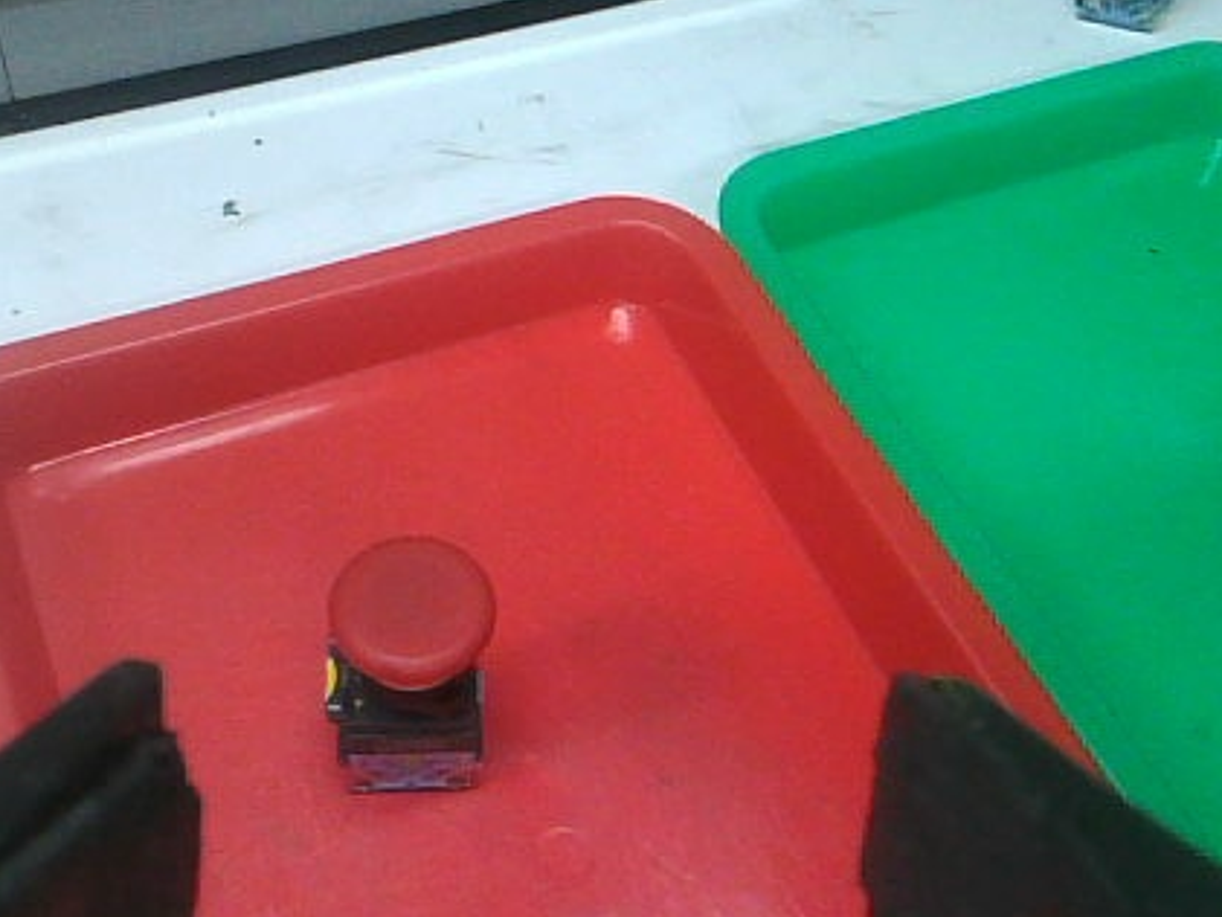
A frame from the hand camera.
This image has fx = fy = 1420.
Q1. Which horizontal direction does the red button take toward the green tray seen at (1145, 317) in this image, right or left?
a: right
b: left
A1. a

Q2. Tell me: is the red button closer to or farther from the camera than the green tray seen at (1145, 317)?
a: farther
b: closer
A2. b

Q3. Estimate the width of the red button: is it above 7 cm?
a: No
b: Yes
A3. a

